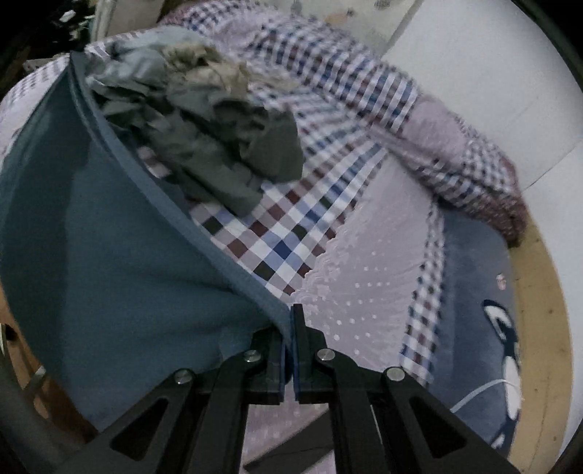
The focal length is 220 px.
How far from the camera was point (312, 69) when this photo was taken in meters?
0.589

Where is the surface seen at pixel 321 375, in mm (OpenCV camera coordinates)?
(12, 44, 72)

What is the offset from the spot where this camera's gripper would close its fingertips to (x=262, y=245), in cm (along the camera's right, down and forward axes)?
(-3.8, -4.8, 20.1)

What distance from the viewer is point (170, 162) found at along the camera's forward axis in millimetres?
282

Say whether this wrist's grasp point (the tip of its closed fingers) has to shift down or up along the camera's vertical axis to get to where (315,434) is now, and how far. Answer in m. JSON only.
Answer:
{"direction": "down", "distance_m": 0.203}

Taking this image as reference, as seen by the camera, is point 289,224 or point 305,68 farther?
point 305,68

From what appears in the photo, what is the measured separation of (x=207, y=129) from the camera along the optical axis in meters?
0.308

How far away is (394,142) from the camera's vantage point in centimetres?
64.1

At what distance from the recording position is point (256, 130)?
1.036ft

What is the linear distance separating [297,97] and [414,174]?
1.602 feet

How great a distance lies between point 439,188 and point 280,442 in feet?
2.845

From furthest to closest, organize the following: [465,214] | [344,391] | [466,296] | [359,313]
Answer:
[465,214] → [466,296] → [359,313] → [344,391]

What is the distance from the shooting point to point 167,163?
0.286 metres

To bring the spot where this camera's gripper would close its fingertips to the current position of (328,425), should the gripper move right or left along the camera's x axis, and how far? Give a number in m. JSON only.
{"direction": "right", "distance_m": 0.053}

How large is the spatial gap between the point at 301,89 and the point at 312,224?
1.777ft

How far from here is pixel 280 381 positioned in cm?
7.0

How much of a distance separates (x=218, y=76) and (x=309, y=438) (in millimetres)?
687

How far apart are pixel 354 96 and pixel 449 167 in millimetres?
404

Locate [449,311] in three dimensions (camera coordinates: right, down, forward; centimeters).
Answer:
(39.2, 14.3, 43.1)

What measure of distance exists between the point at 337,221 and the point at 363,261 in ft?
0.298

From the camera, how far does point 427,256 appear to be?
0.541 metres

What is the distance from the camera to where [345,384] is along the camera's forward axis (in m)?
0.062

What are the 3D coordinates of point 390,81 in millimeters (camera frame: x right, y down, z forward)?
(349, -585, 540)

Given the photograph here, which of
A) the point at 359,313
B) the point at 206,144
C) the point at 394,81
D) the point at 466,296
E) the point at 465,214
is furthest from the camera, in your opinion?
the point at 465,214

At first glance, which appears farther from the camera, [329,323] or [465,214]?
[465,214]

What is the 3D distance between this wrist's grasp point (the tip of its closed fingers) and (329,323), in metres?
0.212

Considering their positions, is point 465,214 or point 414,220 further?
point 465,214
